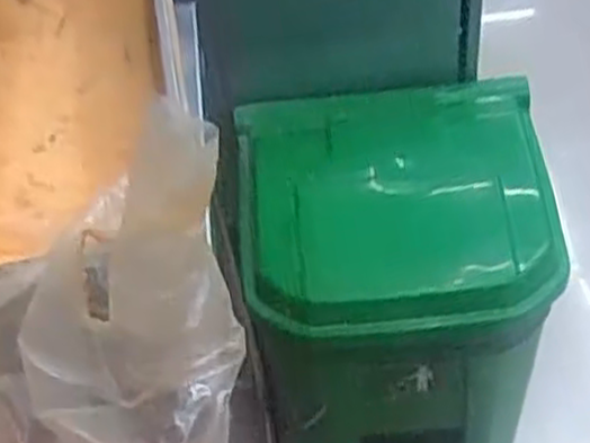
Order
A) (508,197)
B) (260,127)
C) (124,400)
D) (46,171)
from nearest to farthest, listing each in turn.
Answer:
1. (124,400)
2. (46,171)
3. (260,127)
4. (508,197)

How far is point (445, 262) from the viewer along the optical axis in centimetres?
145.4

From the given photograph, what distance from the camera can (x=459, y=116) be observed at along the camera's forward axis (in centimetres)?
121.3

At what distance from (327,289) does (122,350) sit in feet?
3.06

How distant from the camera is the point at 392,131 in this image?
1.22m

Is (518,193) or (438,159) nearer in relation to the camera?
(438,159)

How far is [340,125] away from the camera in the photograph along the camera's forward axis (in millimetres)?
1234

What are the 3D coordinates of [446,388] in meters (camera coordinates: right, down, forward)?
(0.218, 0.239, 1.279)

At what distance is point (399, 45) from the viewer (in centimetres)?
121.5

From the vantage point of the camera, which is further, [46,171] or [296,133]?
[296,133]

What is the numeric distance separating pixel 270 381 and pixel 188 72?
45.3 centimetres

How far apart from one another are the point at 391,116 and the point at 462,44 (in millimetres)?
170

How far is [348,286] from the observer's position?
1433 mm

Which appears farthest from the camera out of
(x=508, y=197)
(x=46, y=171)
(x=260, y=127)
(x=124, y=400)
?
(x=508, y=197)

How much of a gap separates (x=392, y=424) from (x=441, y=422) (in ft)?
0.26

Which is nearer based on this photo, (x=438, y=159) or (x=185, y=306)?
(x=185, y=306)

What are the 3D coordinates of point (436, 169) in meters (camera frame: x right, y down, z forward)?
(0.201, -0.073, 1.287)

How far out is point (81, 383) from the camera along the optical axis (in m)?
0.49

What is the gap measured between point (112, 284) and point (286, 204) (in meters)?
0.83

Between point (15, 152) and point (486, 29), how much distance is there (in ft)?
2.47

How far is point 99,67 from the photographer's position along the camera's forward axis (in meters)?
0.92

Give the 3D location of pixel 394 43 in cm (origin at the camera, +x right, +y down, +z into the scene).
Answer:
(13.2, -23.5, 121.1)

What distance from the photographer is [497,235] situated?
57.46 inches
